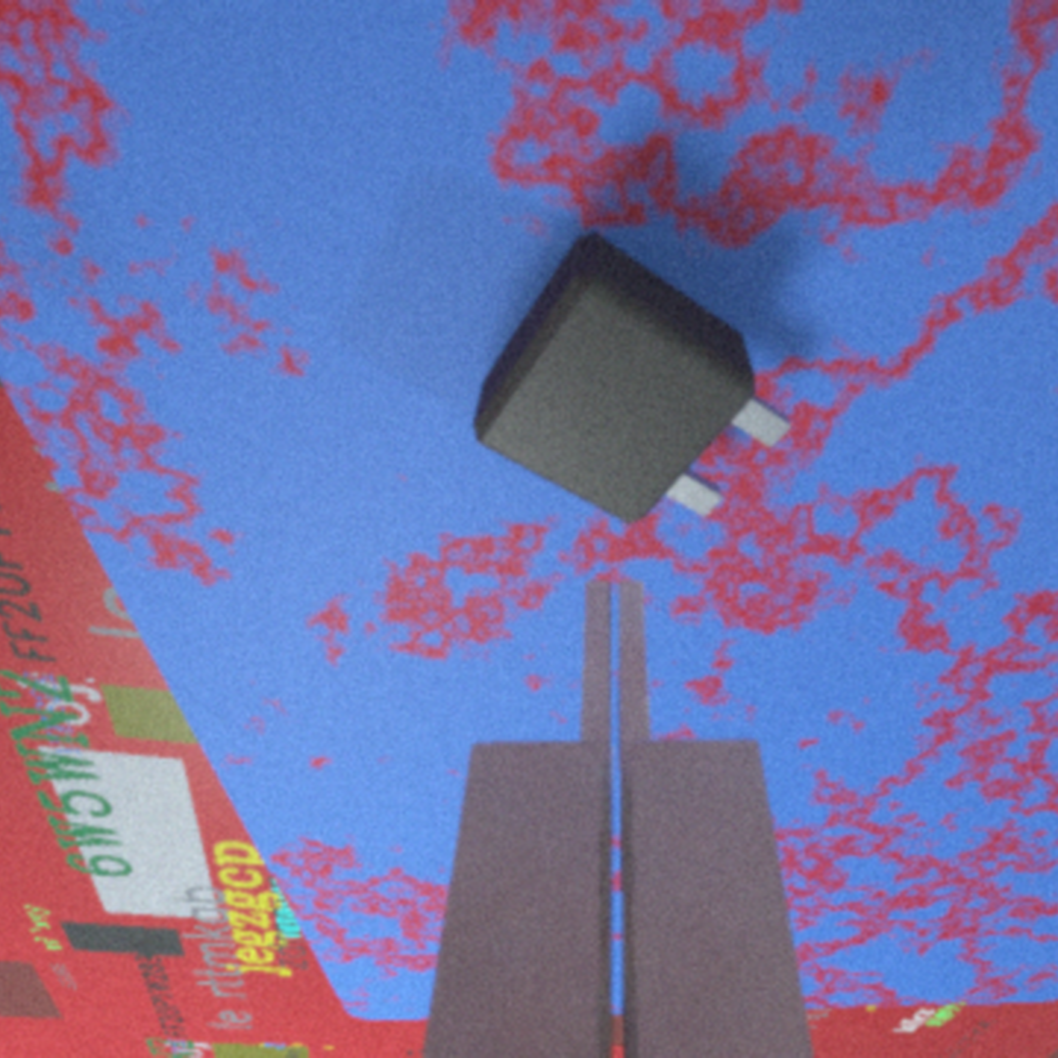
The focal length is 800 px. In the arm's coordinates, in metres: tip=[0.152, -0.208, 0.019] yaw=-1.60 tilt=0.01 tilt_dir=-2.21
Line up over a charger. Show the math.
Charger: pixel (621, 386)
Where the gripper would land: (611, 456)
Offset right in the picture ≈ 0.003 m
Offset up in the picture ≈ 0.015 m
Picture right, in the arm's axes = (cos(yaw), sin(yaw)) = (cos(-1.60), sin(-1.60)) = (-0.029, -1.000)
Picture up, in the arm's axes = (-sin(yaw), cos(yaw)) = (1.000, -0.029)
Move = offset right · picture right + offset up · picture up = 0.003 · (-0.029, -1.000) + 0.015 · (1.000, -0.029) = (0.015, -0.003) m
Goal = tip + move = (0.152, -0.208) + (0.015, -0.003) = (0.167, -0.211) m
Distance to move = √(0.015² + (-0.003)²) = 0.015 m
Lined up already (within 0.02 m)? 0.015 < 0.02, so yes
